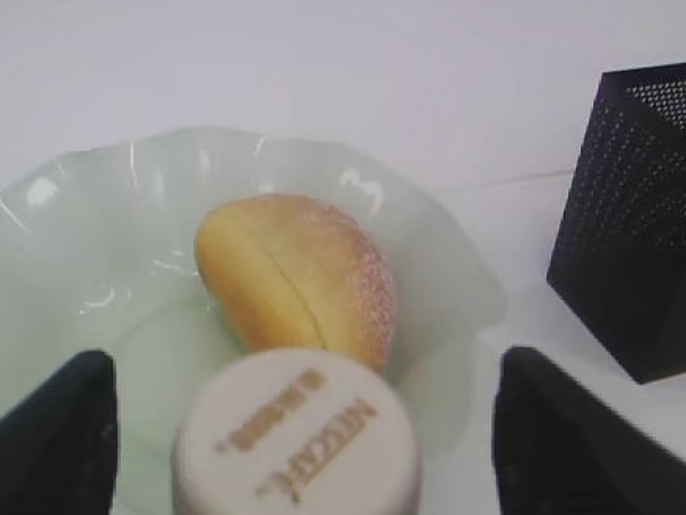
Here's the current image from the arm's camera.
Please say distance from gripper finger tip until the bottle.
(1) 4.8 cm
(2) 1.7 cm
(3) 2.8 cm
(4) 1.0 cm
(3) 2.8 cm
